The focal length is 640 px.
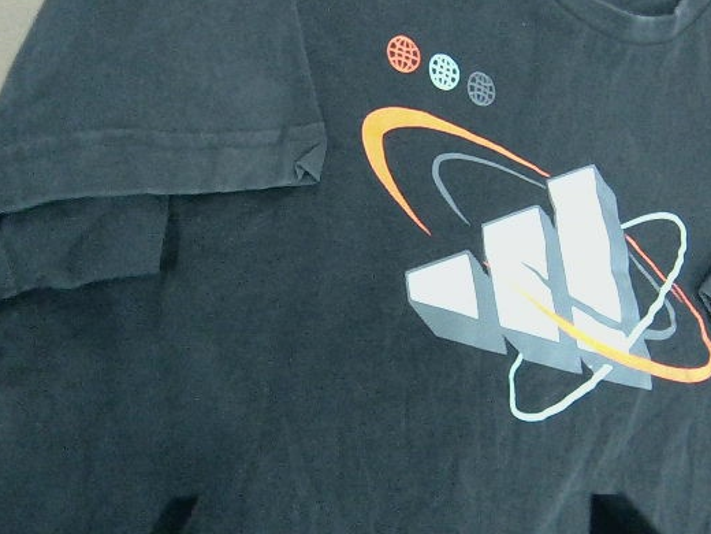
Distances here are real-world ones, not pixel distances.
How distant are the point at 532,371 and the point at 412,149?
0.122m

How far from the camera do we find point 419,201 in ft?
0.962

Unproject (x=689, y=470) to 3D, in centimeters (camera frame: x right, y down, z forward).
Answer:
(18.5, 11.2, 35.3)

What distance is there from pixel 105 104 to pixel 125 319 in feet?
0.246

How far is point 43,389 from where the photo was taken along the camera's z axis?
0.213 metres

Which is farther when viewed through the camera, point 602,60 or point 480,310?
point 602,60

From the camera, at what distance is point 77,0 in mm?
217

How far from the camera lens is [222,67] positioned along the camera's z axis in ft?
0.791

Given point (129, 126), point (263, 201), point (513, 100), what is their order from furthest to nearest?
point (513, 100) → point (263, 201) → point (129, 126)

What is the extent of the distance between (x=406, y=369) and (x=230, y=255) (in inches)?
3.61

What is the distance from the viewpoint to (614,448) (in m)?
0.329

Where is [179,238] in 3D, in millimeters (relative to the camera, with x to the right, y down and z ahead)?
(-67, -11, 241)

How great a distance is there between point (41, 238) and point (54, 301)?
0.100ft

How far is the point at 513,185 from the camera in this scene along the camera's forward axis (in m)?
0.321

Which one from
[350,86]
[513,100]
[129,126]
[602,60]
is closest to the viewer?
[129,126]

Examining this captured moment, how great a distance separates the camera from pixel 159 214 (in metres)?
0.223

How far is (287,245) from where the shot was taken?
0.855ft

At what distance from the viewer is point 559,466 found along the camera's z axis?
1.019 feet

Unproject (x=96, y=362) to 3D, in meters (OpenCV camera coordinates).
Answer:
(-0.091, 0.033, 0.222)

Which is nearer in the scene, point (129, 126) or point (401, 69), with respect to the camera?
point (129, 126)

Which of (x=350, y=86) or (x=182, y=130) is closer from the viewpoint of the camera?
(x=182, y=130)

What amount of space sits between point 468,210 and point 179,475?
0.174 metres

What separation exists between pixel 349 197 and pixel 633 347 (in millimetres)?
183
